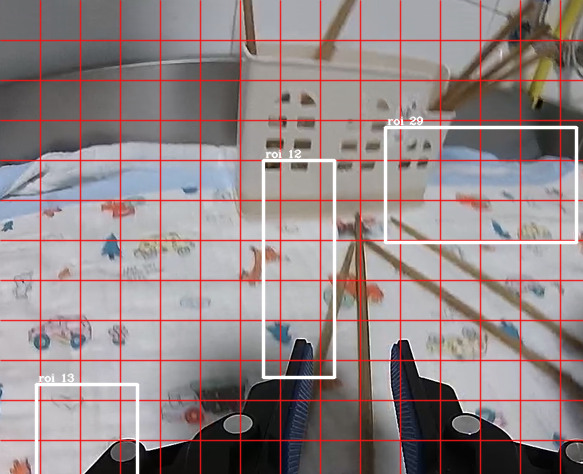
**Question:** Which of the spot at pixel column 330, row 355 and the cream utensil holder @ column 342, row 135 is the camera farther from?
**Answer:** The cream utensil holder @ column 342, row 135, I'd say.

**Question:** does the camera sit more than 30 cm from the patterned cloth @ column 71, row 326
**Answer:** No

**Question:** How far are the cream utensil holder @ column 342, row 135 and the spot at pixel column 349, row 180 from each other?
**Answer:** The distance is about 4.7 cm.

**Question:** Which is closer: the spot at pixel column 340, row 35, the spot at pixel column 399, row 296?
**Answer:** The spot at pixel column 399, row 296 is nearer the lens.

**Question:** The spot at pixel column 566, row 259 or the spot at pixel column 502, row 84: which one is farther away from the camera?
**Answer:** The spot at pixel column 502, row 84 is the more distant one.

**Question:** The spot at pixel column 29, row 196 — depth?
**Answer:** I'd say 33.2 cm.

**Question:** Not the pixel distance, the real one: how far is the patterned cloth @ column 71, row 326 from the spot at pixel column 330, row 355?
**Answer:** Looks like 17.9 cm.

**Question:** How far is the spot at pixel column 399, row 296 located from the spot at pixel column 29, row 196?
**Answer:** Looks like 37.8 cm.

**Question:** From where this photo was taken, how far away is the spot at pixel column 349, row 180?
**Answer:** I'd say 32.9 cm.

